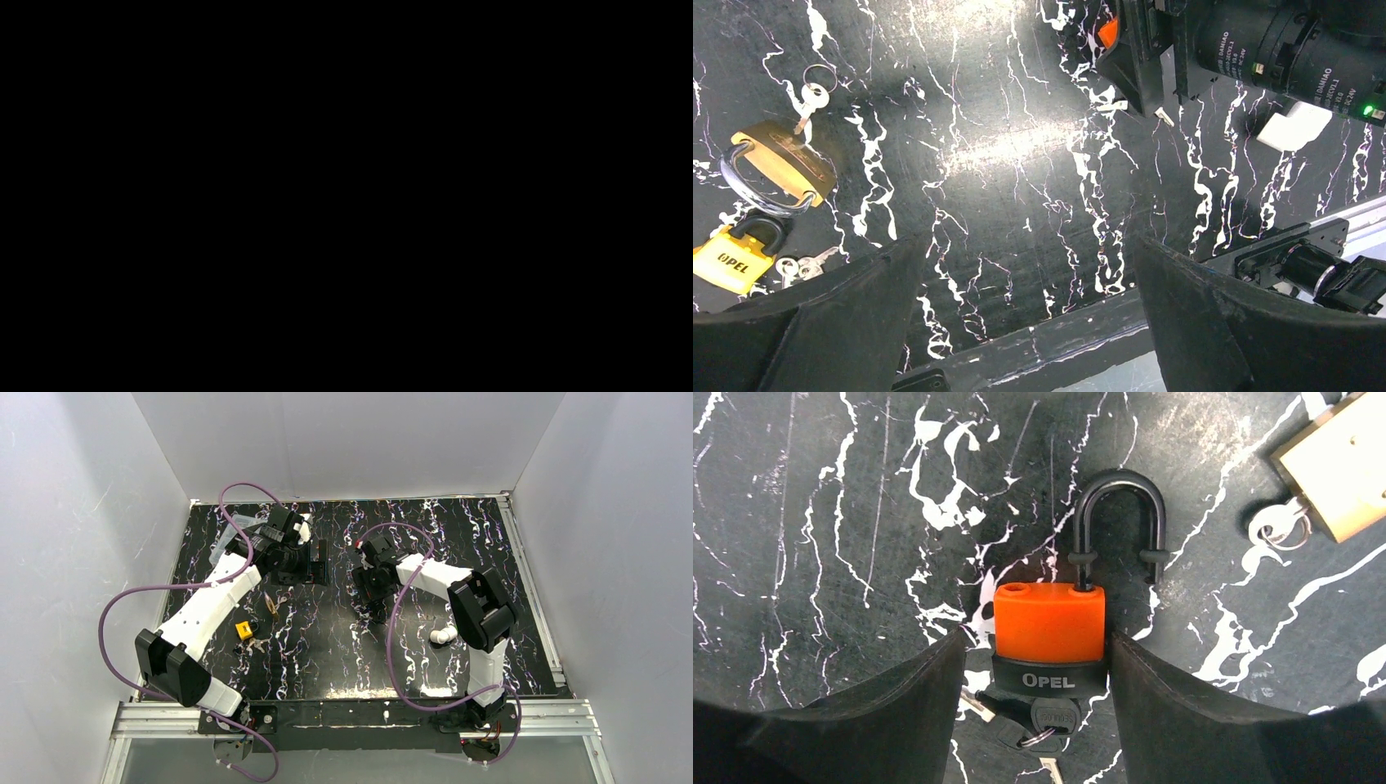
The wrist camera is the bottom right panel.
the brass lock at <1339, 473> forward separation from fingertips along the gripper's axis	1 cm
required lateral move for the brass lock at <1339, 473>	right
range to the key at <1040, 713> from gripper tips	4 cm
